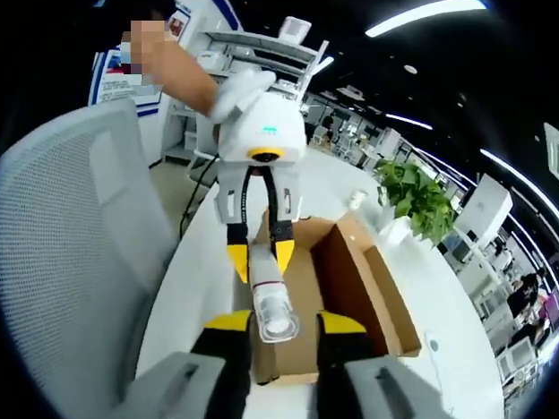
The potted plant seen at (411, 196) appears at a camera distance of 51.1 cm.
The box seen at (348, 290) appears at a camera distance of 28.4 cm.
The spot at (323, 78) appears at a camera distance of 487.4 cm.
The spot at (208, 303) appears at a camera distance of 24.0 cm.
